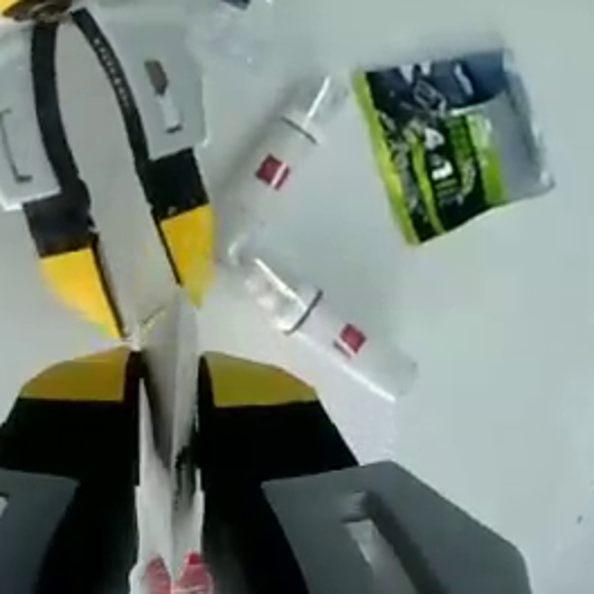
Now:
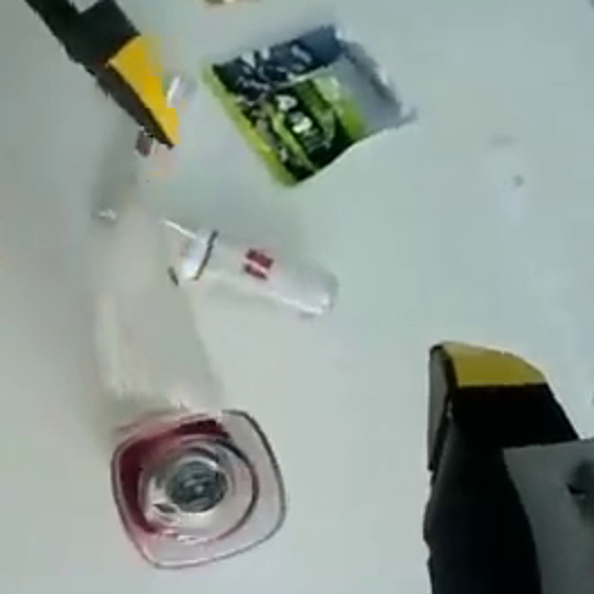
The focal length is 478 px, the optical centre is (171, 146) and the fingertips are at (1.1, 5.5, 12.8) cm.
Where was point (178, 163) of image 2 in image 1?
[302, 194]
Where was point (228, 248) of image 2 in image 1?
[325, 319]
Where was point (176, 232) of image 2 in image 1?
[278, 289]
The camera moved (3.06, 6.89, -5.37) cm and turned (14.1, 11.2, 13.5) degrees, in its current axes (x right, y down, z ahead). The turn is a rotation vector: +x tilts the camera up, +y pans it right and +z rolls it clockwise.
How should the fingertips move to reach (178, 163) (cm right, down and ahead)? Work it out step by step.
Match in image 1: (302, 194)
Lens distortion: small
Corrected for the turn = (302, 194) rotated by (-14.1, -11.2, -13.5) degrees = (231, 291)
Shift in y = 291 − 163 = 128 px
Pixels from centre = 291 − 146 = 145 px
Depth = (focal length × move down − pixels from centre × move ahead) / shift = (478 × 6.89 − 145 × (-5.37)) / 128 = (3293.42 − (-778.65)) / 128 = 4072.07 / 128 = 31.8 cm
Right of the camera = (x − centre x) × depth / focal length = (178 − 171) × 31.8 / 478 = 0.5 cm
Down from the camera = (y − centre y) × depth / focal length = (163 − 146) × 31.8 / 478 = 1.1 cm
From the fingertips = (right, down, depth) − fingertips = (0.5, 1.1, 31.8) − (1.1, 5.5, 12.8) = (-0.6, -4.4, 19.0) cm
Between the fingers? no
